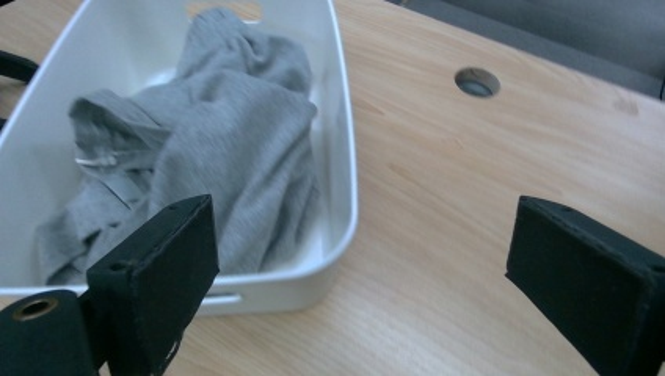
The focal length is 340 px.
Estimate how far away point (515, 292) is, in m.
0.25
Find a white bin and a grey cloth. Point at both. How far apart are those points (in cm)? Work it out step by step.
White bin: at (116, 50), depth ≈ 30.7 cm
Grey cloth: at (206, 135), depth ≈ 23.9 cm
Gap in the image plane ≈ 13.8 cm
Depth gap = 30.7 - 23.9 = 6.8 cm
Straight-line distance = √(gap in the image plane² + depth gap²) = √(13.8² + 6.8²) = 15.4 cm
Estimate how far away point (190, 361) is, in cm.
22.2
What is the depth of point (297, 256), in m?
0.26
